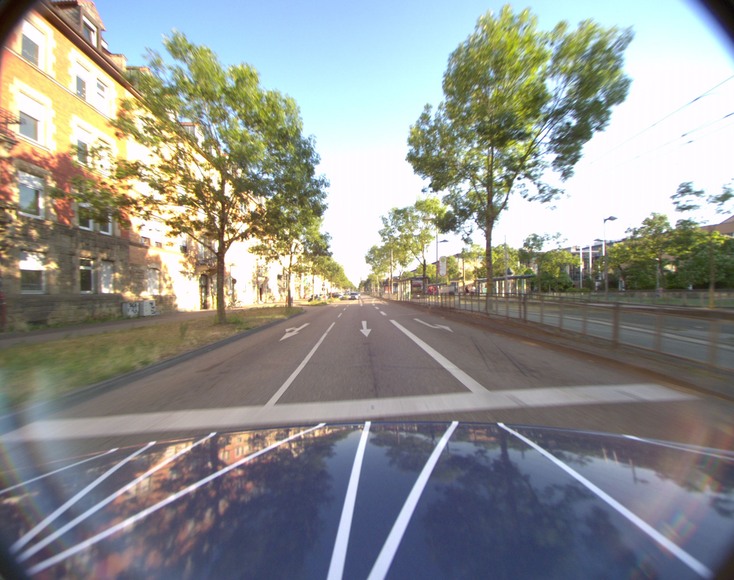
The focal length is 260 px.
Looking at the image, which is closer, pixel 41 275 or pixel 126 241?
pixel 41 275

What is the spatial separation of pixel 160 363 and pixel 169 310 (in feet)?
56.9

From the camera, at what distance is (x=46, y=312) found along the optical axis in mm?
12069

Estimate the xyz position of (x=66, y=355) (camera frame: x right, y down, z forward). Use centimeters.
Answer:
(-837, 173, 715)

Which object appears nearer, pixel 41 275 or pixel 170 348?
pixel 170 348

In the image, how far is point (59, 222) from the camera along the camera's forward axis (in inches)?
502

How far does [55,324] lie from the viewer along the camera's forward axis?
12.4 m

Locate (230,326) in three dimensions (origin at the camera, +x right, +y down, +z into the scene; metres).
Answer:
(-6.18, 1.49, 11.58)

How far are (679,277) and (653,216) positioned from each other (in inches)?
478

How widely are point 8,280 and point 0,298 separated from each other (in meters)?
0.86

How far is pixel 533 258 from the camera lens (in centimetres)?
2334

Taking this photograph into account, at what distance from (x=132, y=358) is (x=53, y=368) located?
1311 millimetres

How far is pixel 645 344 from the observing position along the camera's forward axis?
6.15m

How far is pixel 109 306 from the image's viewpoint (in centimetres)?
1510

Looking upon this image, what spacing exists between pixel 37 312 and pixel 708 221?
3140cm

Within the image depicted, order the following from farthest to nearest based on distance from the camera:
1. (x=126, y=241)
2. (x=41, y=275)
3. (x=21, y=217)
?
1. (x=126, y=241)
2. (x=41, y=275)
3. (x=21, y=217)

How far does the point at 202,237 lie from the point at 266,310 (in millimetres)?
9689

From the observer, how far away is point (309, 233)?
22.2 m

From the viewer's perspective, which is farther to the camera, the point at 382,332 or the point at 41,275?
the point at 41,275

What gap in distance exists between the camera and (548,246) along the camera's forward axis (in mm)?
21719

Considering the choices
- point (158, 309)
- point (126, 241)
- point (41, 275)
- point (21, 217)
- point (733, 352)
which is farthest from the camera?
point (158, 309)

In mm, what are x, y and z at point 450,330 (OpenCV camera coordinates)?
(3295, 1522, 10357)

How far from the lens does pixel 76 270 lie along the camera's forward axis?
44.2 ft
